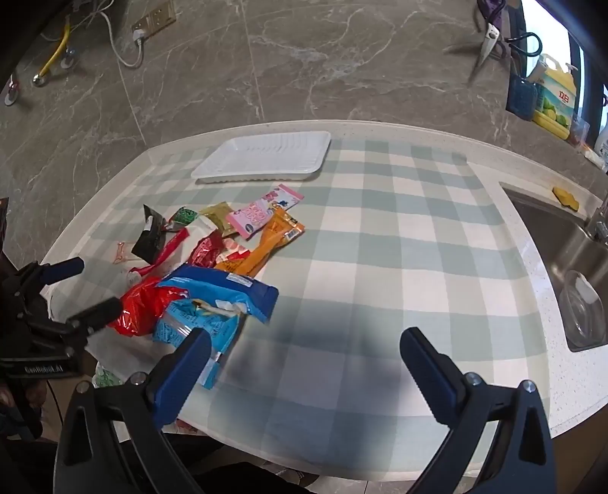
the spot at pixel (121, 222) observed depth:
417mm.
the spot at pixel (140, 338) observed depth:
229mm.
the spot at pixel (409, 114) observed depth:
416mm.
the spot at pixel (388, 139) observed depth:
466mm.
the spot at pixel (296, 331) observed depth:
224mm.
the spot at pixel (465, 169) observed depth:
402mm.
